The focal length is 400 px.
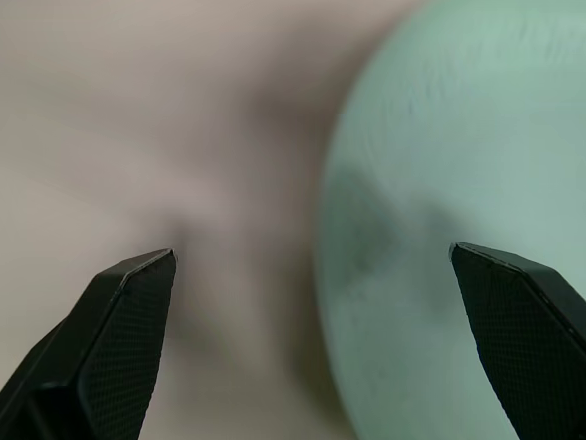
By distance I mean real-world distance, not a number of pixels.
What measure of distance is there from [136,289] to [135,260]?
1.2 centimetres

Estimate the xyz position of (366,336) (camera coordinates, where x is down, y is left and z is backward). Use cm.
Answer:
(3.4, -2.1, -11.6)

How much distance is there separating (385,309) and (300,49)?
93 mm

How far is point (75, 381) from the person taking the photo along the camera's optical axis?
0.06 meters

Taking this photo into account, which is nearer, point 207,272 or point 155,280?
point 155,280

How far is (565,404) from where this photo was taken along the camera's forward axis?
0.06m

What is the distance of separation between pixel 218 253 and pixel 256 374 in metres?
0.04

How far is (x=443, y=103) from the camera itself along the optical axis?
0.446 ft

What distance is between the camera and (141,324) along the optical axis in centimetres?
7.7

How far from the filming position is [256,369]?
0.11 m

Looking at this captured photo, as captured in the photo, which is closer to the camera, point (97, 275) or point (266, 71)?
point (97, 275)

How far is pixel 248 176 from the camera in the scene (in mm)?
128

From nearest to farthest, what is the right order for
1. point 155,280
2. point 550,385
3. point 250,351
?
point 550,385 → point 155,280 → point 250,351

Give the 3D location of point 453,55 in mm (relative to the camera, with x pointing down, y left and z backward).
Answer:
(-57, -56, -139)

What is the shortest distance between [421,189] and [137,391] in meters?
0.10

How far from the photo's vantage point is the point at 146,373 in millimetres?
79

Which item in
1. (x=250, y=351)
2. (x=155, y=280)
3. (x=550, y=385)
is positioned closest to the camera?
(x=550, y=385)

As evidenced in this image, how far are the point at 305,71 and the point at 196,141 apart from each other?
0.04 m

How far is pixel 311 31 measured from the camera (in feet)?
0.47

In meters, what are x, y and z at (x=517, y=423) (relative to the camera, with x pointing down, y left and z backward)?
(0.039, -0.043, -0.076)

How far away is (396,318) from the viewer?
0.12m

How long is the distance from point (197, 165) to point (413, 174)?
69 millimetres
